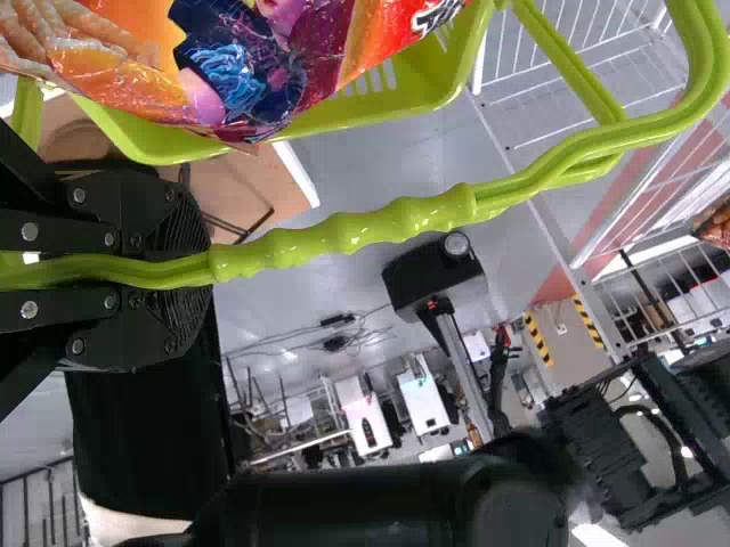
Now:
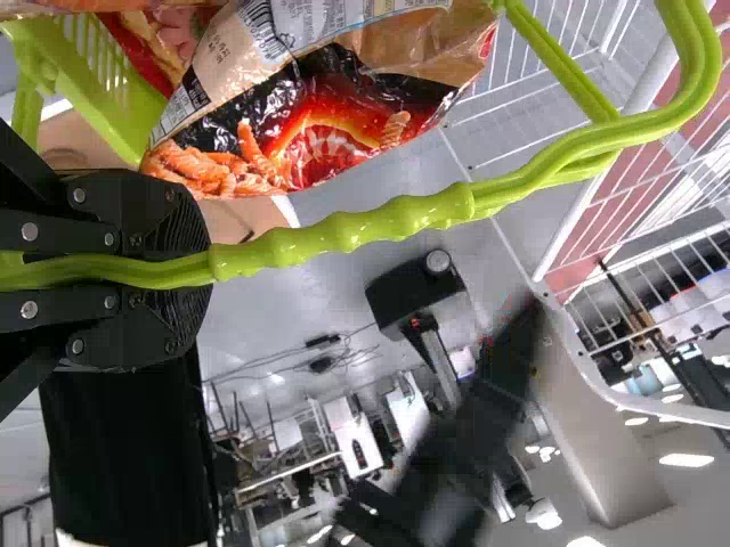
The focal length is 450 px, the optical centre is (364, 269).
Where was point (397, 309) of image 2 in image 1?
[413, 291]
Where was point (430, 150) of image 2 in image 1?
[458, 130]
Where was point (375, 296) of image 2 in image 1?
[391, 279]
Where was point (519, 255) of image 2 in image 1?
[555, 237]
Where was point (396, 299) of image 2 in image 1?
[413, 280]
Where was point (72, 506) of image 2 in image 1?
[95, 472]
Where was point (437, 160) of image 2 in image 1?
[461, 141]
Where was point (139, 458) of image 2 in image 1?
[159, 429]
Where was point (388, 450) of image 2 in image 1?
[397, 430]
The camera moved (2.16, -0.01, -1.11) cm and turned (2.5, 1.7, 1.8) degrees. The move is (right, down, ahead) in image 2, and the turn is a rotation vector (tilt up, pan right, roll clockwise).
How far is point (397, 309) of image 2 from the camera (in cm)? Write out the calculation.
In image 1: (413, 291)
Lens distortion: small
With the camera's turn undone = (413, 291) rotated by (-2.5, -1.7, -1.8) degrees = (401, 309)
Parallax in x = 401 − 397 = 4 px, too small to triangulate
Estimated depth ≈ 264.1 cm
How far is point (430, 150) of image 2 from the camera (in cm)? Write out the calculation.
In image 1: (458, 130)
Lens distortion: small
With the camera's turn undone = (458, 130) rotated by (-2.5, -1.7, -1.8) degrees = (439, 149)
Parallax in x = 439 − 430 = 9 px, too small to triangulate
Estimated depth ≈ 184.8 cm
